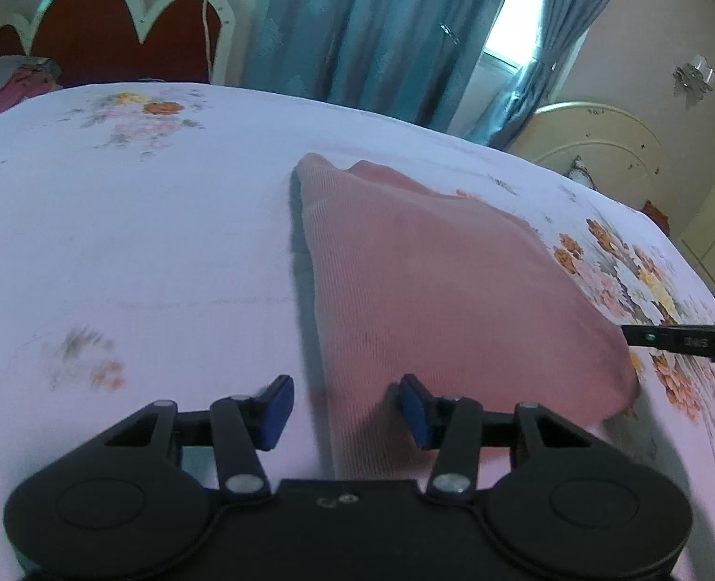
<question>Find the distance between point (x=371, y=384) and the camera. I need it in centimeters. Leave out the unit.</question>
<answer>15.4</answer>
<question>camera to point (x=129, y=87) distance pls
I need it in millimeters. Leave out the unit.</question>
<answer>400</answer>
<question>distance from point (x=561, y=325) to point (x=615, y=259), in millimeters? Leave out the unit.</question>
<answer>381</answer>
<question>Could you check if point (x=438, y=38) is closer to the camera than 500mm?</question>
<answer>no</answer>
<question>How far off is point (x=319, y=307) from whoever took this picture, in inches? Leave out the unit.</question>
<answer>7.2</answer>
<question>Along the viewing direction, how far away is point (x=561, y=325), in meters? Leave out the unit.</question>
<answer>0.227</answer>
